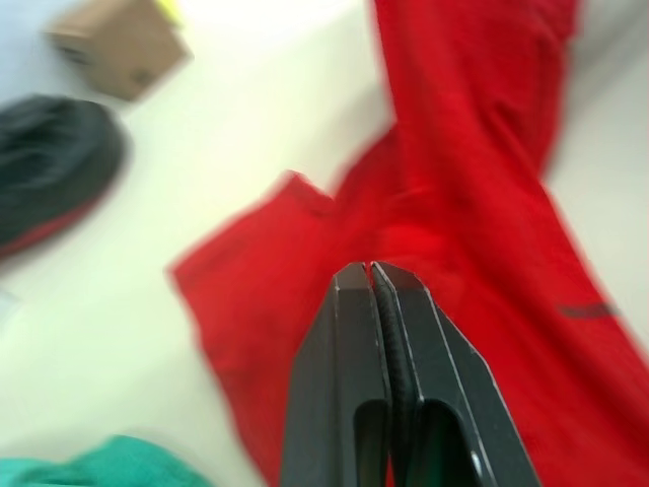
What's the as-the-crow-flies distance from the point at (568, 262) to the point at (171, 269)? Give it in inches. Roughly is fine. Roughly 11 in in a straight line.
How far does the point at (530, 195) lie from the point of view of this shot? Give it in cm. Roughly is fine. Maybe 21 cm.
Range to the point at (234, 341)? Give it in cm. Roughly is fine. 23 cm or so.
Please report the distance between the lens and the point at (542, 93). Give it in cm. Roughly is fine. It's roughly 24 cm from the lens.
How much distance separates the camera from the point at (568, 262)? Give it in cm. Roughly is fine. I'd say 19 cm.
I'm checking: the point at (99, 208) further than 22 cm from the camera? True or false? True
